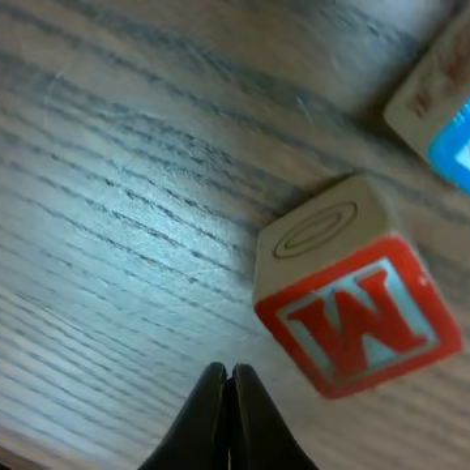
Q1. Am I right that the cream-faced block at pixel (351, 311) is wider than 1 centimeter?
A1. Yes

